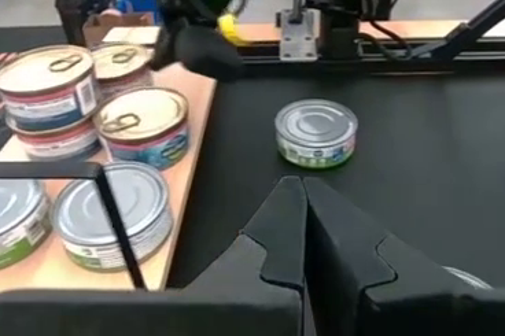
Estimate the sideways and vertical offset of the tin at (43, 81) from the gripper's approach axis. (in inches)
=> It's 7.7 in left and 1.4 in down in the gripper's frame.
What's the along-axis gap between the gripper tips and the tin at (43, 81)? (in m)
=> 0.271 m in the pointing direction.
